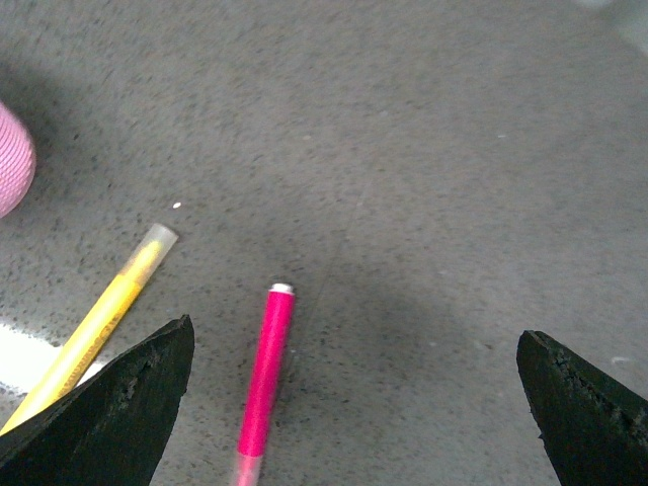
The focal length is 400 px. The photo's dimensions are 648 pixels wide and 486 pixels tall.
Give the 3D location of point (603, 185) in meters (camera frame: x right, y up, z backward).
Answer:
(0.265, 0.059, -0.378)

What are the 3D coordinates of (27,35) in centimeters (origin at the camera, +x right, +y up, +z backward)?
(-17.2, 12.3, -23.3)

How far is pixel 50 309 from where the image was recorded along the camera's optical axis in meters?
0.211

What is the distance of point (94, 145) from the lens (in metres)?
0.234

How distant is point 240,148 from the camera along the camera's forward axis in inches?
10.38

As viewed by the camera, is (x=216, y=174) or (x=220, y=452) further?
(x=216, y=174)

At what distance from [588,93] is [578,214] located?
0.135m

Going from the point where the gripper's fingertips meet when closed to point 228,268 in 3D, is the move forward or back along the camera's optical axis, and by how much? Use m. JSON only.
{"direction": "forward", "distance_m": 0.146}

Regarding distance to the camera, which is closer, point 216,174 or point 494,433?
point 216,174

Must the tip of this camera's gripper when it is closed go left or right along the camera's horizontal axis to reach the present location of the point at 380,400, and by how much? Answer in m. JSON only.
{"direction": "right", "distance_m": 0.029}

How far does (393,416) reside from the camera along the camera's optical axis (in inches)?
10.37

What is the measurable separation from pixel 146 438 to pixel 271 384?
0.156m

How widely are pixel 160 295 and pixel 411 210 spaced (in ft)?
0.594

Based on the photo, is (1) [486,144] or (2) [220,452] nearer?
(2) [220,452]

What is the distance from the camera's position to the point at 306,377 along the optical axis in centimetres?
25.0

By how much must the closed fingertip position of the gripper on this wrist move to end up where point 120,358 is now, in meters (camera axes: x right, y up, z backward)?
(-0.049, 0.000, 0.019)

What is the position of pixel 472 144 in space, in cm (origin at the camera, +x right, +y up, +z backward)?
(12.2, 8.6, -33.2)

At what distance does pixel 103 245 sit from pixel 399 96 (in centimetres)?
23.5

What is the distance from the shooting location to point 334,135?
0.950 ft

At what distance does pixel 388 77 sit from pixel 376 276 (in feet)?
0.522

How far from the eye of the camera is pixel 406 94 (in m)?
0.318

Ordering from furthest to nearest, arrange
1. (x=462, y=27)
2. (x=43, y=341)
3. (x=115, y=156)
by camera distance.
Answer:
(x=462, y=27), (x=115, y=156), (x=43, y=341)

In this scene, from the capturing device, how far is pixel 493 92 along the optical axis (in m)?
0.352

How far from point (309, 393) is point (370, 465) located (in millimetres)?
60

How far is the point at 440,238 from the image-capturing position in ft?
0.992

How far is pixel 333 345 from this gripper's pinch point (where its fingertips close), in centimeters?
16.4

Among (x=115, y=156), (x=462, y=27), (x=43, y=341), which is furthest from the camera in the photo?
(x=462, y=27)
